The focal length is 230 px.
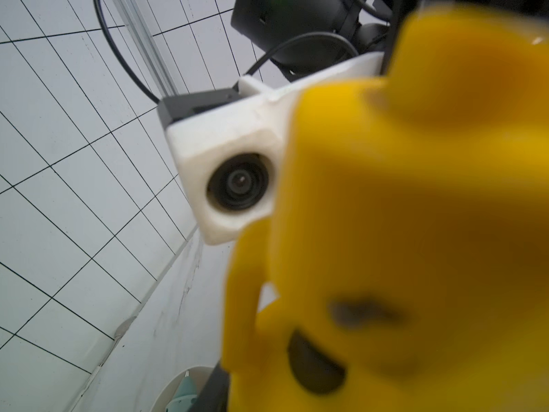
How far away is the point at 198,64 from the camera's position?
59.4 centimetres

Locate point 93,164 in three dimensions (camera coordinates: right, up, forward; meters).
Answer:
(-0.351, 0.075, 0.483)

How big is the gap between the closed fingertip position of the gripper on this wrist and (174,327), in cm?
44.1

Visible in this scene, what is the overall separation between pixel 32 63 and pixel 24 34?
0.118ft

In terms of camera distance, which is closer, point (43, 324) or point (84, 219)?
point (43, 324)

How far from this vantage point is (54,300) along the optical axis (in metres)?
0.418

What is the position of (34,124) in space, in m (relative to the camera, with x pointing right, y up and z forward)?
(-0.384, 0.122, 0.407)

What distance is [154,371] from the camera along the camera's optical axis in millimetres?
403

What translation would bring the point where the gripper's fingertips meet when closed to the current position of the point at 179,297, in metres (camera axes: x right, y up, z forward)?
(-0.206, -0.130, 0.410)

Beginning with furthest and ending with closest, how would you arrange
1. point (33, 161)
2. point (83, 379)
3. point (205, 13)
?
point (205, 13), point (83, 379), point (33, 161)

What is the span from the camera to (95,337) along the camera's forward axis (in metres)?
0.467

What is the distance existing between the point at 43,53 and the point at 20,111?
0.344 ft

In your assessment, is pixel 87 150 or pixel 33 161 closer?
pixel 33 161

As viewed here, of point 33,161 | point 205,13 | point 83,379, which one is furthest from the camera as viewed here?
point 205,13

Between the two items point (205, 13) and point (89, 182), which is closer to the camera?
point (89, 182)

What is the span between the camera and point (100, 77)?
499mm

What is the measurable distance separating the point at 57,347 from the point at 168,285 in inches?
7.27

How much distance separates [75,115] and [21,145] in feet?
0.322

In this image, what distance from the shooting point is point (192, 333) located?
434 millimetres

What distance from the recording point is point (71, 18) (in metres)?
0.456

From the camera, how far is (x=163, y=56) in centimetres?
59.2

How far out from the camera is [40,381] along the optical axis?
0.395 meters

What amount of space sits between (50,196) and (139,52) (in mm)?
367

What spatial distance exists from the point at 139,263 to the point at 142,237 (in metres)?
0.055

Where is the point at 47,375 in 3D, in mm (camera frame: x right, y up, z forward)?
(-363, -255, 403)

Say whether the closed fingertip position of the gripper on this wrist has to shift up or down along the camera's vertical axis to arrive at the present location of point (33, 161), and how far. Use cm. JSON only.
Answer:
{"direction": "up", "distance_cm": 11.7}

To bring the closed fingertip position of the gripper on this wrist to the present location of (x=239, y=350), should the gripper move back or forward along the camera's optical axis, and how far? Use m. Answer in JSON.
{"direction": "back", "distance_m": 0.044}
